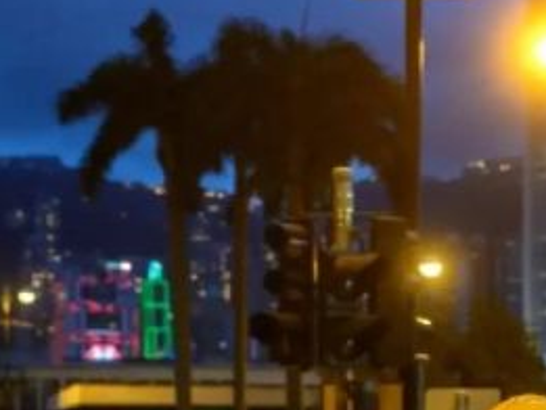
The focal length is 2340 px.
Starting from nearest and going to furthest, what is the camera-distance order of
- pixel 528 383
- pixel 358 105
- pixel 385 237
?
pixel 385 237 → pixel 358 105 → pixel 528 383

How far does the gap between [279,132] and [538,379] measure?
17244 mm

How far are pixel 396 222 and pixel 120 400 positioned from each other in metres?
60.4

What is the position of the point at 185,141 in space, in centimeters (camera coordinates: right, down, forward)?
(-227, -165, 6107)

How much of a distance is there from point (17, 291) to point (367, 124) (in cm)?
2161

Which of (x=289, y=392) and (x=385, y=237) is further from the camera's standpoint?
(x=289, y=392)

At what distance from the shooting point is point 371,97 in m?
60.1

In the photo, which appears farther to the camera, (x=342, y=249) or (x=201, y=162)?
(x=201, y=162)

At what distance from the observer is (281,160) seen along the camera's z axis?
60167mm

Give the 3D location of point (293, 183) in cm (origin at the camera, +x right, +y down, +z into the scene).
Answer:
(54, -56, 5978)

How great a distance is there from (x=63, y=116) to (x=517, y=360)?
18893 mm

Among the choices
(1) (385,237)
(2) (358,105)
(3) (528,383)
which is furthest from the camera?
(3) (528,383)

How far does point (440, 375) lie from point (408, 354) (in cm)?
4625

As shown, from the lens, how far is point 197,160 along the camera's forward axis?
60786 millimetres

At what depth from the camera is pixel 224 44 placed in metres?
61.6

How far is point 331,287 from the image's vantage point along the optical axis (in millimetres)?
15633

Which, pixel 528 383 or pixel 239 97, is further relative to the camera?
pixel 528 383

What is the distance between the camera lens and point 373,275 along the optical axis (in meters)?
15.6

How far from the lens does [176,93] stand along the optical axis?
60.9m

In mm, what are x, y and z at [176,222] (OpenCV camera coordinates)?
(-2486, 463, 60974)

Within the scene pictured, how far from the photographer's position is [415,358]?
1548 centimetres

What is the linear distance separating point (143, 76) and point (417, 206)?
4252cm

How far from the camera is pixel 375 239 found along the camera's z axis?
15.7 m
